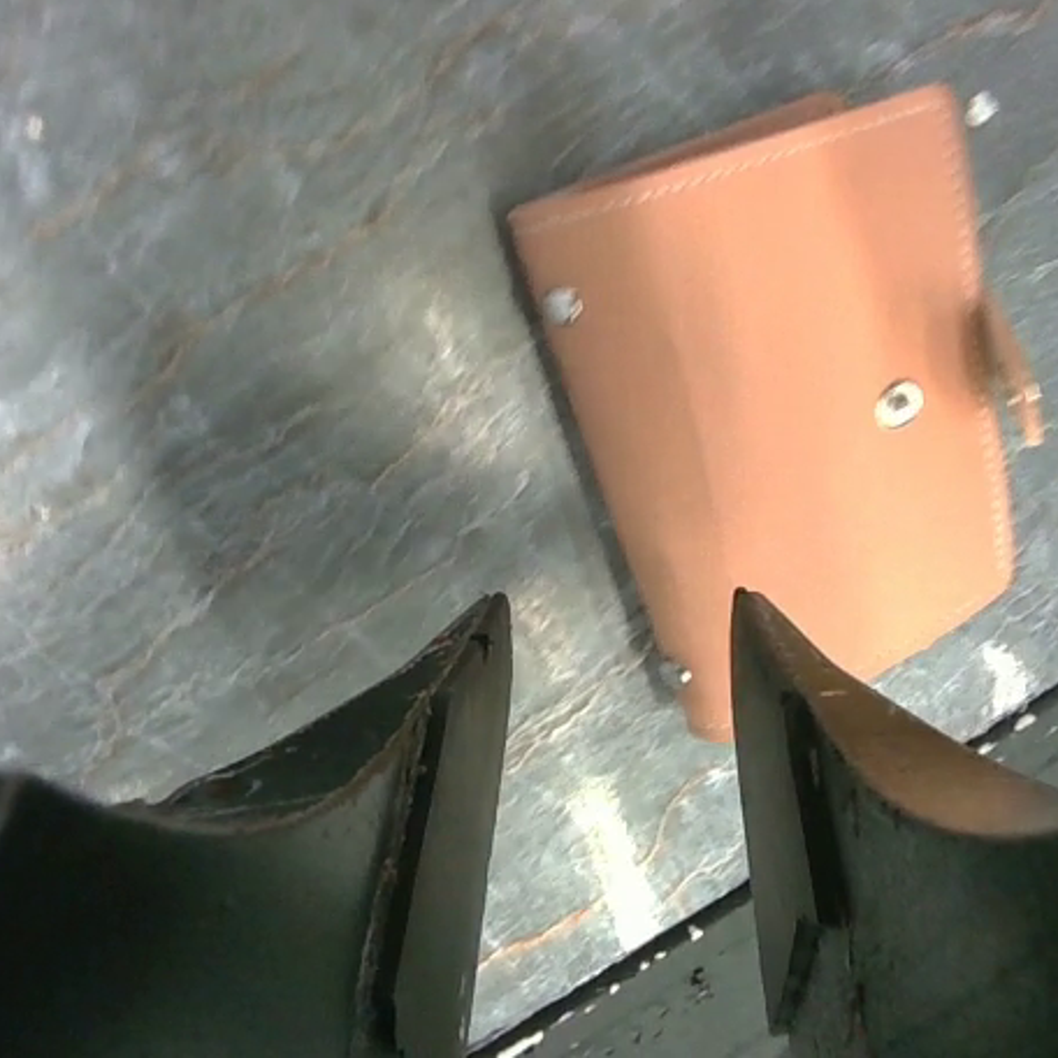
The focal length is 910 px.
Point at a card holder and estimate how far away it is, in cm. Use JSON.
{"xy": [785, 349], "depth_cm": 15.6}
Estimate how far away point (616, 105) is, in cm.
15.6
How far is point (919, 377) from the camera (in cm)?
16.9
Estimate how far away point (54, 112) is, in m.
0.12
